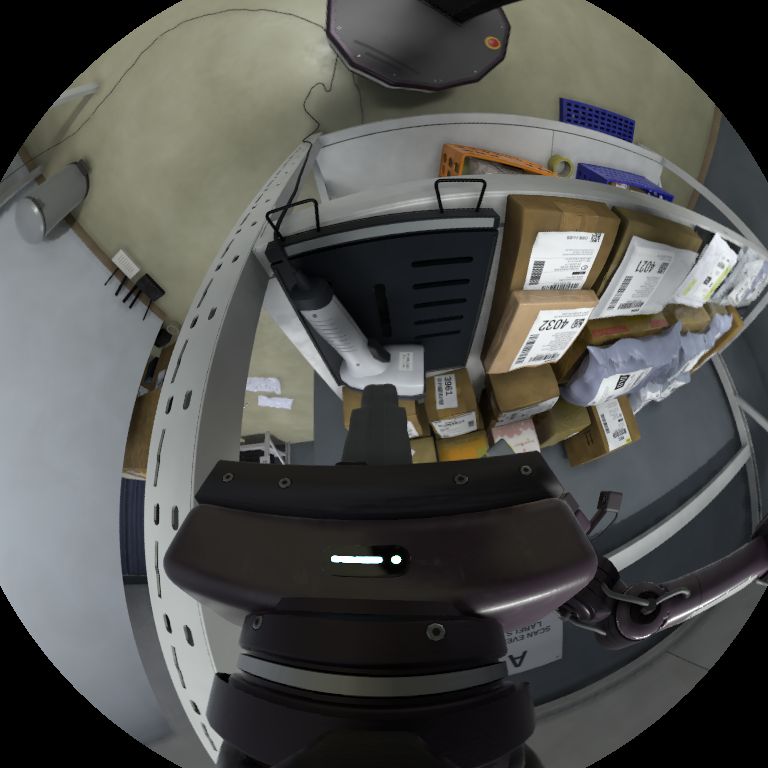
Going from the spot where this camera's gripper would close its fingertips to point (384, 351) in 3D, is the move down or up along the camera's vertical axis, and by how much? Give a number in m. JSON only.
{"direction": "up", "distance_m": 0.046}

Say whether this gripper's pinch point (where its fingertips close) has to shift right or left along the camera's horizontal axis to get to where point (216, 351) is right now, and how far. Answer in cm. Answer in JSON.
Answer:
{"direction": "left", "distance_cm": 11.1}

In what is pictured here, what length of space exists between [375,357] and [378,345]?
0.015 m

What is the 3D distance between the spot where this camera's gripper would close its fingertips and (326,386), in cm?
74.5

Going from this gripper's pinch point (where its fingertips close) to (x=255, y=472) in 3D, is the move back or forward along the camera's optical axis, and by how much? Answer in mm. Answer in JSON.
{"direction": "back", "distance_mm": 91}

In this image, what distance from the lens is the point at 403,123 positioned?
53.0 centimetres

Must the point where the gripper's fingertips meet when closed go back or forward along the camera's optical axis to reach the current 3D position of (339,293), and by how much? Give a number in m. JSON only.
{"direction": "forward", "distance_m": 0.085}

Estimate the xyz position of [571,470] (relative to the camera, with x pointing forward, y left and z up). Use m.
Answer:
(0.592, -0.543, -0.250)

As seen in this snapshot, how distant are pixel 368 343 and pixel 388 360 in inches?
1.35

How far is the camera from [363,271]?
0.228 metres

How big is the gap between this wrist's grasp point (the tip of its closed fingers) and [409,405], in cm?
26.3

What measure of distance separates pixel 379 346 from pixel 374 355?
0.012 m

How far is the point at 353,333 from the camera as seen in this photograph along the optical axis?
10.23 inches

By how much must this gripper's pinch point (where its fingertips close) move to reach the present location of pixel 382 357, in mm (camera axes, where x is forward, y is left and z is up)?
(130, 0, 39)

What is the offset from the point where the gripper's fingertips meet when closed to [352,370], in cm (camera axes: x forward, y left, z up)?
(14.2, 3.5, 2.5)

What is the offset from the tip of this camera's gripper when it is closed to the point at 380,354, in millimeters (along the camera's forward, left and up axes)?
(127, 2, 42)

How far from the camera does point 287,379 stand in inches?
87.54

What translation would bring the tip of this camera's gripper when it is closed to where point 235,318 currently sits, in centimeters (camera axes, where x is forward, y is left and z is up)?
(1.3, 11.3, 6.0)

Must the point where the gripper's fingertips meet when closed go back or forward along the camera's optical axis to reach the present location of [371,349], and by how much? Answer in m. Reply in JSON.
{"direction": "forward", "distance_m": 0.118}

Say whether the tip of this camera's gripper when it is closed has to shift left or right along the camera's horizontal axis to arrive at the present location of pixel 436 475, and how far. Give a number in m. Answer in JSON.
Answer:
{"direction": "right", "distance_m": 0.017}
